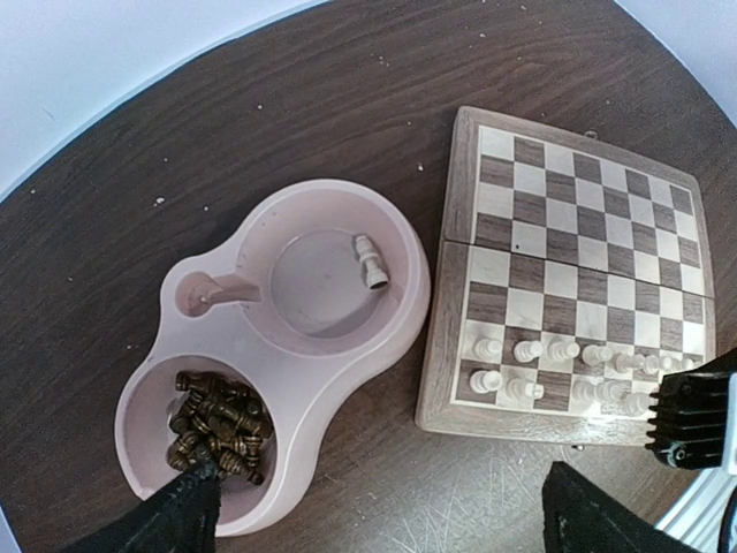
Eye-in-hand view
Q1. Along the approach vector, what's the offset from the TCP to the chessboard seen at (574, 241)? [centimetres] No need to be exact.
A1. 23

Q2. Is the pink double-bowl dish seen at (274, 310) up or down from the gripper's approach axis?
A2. down

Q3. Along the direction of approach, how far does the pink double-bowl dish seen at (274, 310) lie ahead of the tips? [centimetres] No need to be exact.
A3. 20

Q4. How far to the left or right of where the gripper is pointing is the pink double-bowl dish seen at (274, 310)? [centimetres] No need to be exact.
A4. left 8

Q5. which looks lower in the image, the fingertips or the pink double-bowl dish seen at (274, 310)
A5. the fingertips

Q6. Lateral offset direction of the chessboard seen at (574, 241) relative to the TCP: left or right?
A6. right

